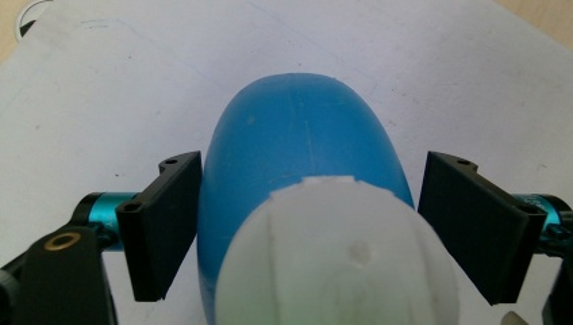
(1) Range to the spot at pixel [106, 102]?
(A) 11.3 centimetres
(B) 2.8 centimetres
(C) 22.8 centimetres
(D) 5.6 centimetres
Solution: (C) 22.8 centimetres
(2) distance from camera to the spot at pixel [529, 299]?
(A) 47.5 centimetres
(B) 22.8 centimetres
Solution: (B) 22.8 centimetres
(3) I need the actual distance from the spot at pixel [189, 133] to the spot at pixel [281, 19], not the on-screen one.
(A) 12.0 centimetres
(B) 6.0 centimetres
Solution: (A) 12.0 centimetres
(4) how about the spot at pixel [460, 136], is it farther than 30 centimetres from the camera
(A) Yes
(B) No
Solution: (B) No
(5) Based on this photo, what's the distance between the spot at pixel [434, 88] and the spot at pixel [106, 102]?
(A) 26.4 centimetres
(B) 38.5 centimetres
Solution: (A) 26.4 centimetres
